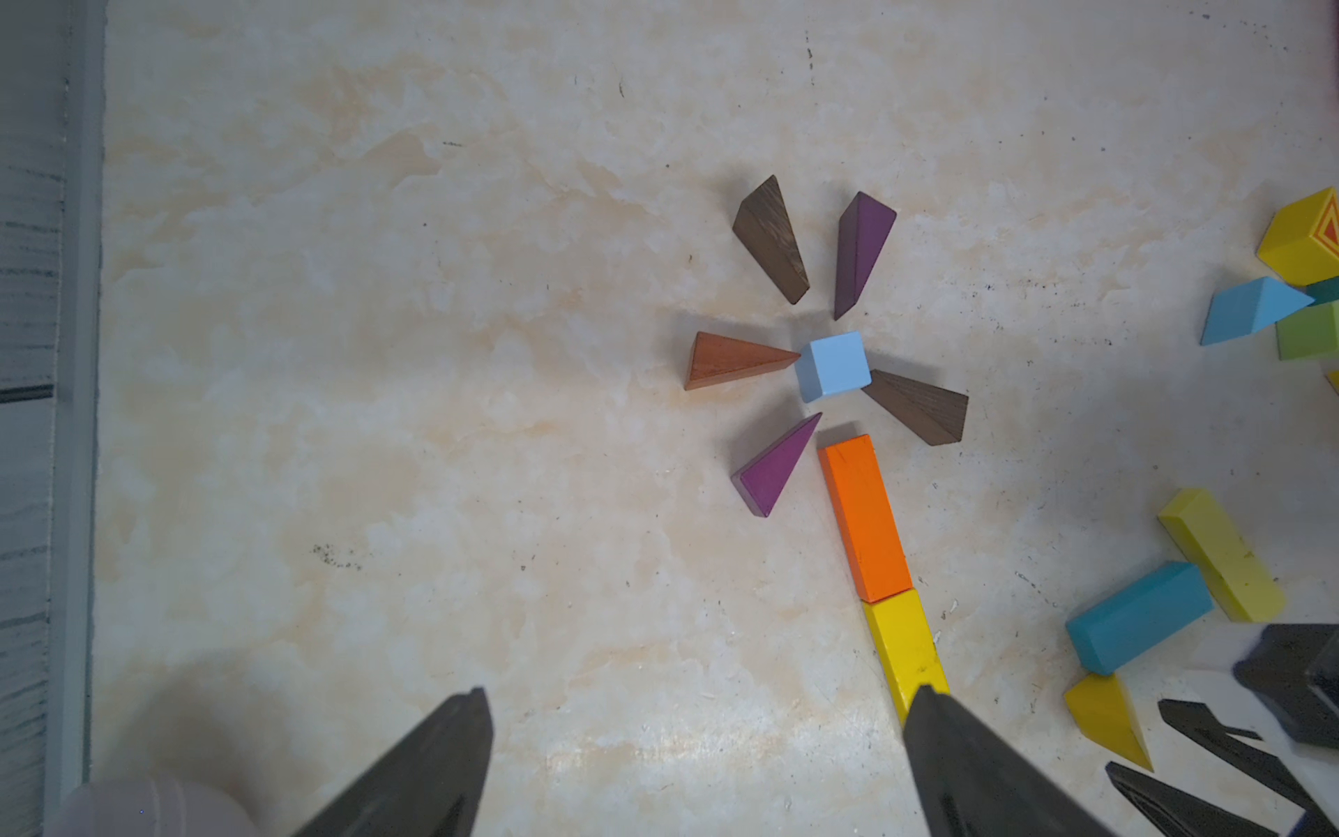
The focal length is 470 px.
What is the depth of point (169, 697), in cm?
23.8
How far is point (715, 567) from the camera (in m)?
0.27
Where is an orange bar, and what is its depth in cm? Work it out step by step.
Position in the image: (876, 556)
Edge pixels: (839, 527), (891, 512)
Size in pixels = √((891 − 839)² + (527 − 512)²) = 54 px
True size ≈ 3.2 cm
Depth = focal length × true size / size in pixels = 470 × 3.2 / 54 = 27.9 cm
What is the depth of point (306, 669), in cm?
24.6
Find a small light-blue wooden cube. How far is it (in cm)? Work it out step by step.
Position in the image: (834, 367)
Edge pixels: (798, 375), (865, 358)
Size in pixels = √((865 − 798)² + (375 − 358)²) = 69 px
True size ≈ 3.7 cm
Depth = focal length × true size / size in pixels = 470 × 3.7 / 69 = 25.2 cm
